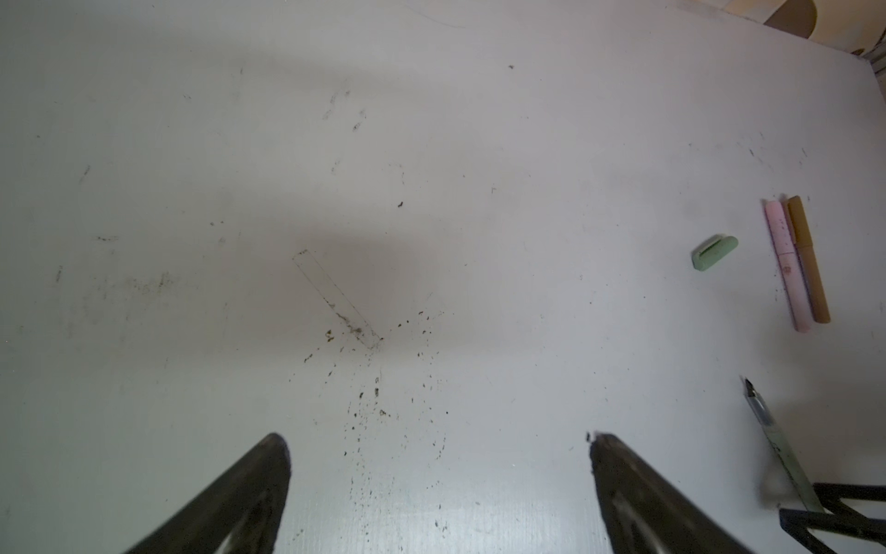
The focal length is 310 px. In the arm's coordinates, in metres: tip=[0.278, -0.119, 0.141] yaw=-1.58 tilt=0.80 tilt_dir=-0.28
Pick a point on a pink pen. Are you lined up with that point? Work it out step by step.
Pink pen: pixel (786, 268)
Going straight down, the gripper lands at: (390, 411)
Gap right in the picture ≈ 0.419 m
Gap up in the picture ≈ 0.124 m
Picture right, in the arm's axes = (cos(yaw), sin(yaw)) = (cos(-1.58), sin(-1.58)) = (-0.009, -1.000)
Picture up, in the arm's axes = (-sin(yaw), cos(yaw)) = (1.000, -0.009)
Move = gap right × picture right + gap up × picture up = 0.419 × (-0.009, -1.000) + 0.124 × (1.000, -0.009) = (0.120, -0.420) m
New position = tip + move = (0.278, -0.119) + (0.120, -0.420) = (0.398, -0.539) m
Distance to move = √(0.120² + (-0.420)²) = 0.437 m
Lined up (within 0.02 m)? 0.437 ≥ 0.02, so no
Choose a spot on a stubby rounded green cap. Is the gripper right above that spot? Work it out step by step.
Stubby rounded green cap: pixel (714, 253)
Going straight down, the gripper lands at: (390, 411)
Gap right in the picture ≈ 0.315 m
Gap up in the picture ≈ 0.130 m
Picture right, in the arm's axes = (cos(yaw), sin(yaw)) = (cos(-1.58), sin(-1.58)) = (-0.009, -1.000)
Picture up, in the arm's axes = (-sin(yaw), cos(yaw)) = (1.000, -0.009)
Move = gap right × picture right + gap up × picture up = 0.315 × (-0.009, -1.000) + 0.130 × (1.000, -0.009) = (0.127, -0.316) m
New position = tip + move = (0.278, -0.119) + (0.127, -0.316) = (0.405, -0.435) m
Distance to move = √(0.127² + (-0.316)²) = 0.341 m
Lined up (within 0.02 m)? 0.341 ≥ 0.02, so no
